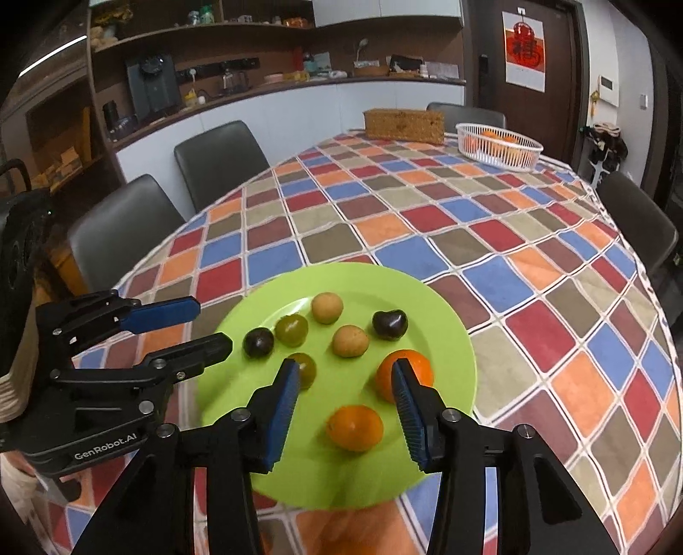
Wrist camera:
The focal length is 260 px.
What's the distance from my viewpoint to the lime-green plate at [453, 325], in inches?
That's 8.0 in.
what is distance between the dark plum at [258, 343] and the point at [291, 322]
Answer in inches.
That's roughly 1.2 in.
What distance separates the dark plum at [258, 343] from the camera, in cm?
19.9 cm or so.
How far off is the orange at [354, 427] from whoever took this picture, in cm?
It's 14.0 cm away.
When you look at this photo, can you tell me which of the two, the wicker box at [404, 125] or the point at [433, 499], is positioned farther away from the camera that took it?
The wicker box at [404, 125], I'd say.
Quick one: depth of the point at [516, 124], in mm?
It's about 1429 mm away.
